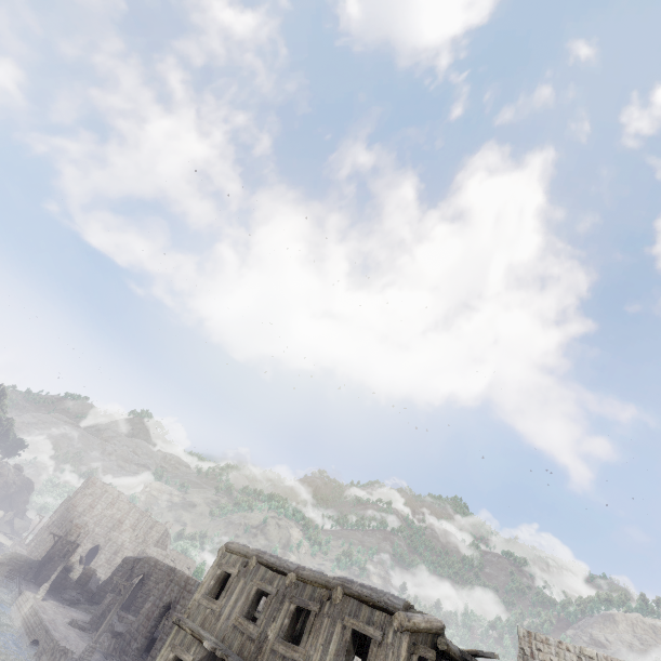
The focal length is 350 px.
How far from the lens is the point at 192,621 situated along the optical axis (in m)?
13.3

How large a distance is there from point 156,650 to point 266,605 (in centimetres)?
2392

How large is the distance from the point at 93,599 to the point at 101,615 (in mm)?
13773

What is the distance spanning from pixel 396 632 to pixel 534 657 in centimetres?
1736

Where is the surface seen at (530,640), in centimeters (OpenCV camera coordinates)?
(1165, 1814, 1991)

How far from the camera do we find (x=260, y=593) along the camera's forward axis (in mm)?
12865

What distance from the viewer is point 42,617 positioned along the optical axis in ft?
94.4

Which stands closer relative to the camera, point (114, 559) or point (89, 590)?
point (89, 590)

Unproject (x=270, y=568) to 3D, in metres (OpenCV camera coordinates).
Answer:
(-2.23, 9.08, 13.15)

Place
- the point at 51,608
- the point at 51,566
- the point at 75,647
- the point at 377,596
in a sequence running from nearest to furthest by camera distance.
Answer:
the point at 377,596
the point at 75,647
the point at 51,608
the point at 51,566

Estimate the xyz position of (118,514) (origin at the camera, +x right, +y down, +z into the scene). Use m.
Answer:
(-38.20, 33.59, 63.32)

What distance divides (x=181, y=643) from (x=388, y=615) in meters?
8.46

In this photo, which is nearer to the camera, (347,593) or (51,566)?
(347,593)

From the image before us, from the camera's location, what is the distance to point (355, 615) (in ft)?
33.7

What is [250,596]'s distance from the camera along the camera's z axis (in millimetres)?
12707

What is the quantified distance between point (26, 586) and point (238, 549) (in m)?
41.7

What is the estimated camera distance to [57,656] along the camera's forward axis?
25050mm

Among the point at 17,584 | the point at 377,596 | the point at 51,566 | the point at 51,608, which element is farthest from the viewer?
the point at 51,566

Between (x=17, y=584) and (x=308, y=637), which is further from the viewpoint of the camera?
(x=17, y=584)

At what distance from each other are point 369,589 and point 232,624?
18.2 feet

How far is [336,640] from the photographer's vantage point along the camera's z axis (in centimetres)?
1003

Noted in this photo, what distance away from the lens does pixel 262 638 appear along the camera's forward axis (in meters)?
11.3

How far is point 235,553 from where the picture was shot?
14610mm
